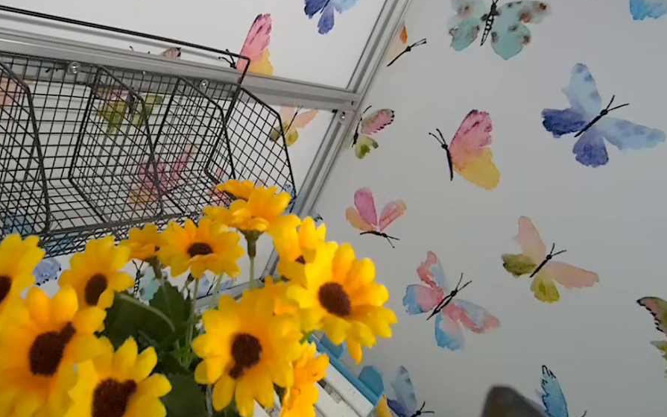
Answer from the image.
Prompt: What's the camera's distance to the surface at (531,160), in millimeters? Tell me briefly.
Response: About 860 mm from the camera.

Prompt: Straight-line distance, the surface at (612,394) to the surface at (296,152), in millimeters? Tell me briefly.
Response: Estimated: 557 mm.

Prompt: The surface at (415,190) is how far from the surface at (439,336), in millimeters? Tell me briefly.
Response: About 235 mm apart.

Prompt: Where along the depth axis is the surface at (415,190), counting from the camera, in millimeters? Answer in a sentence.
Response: The surface at (415,190) sits about 959 mm away.

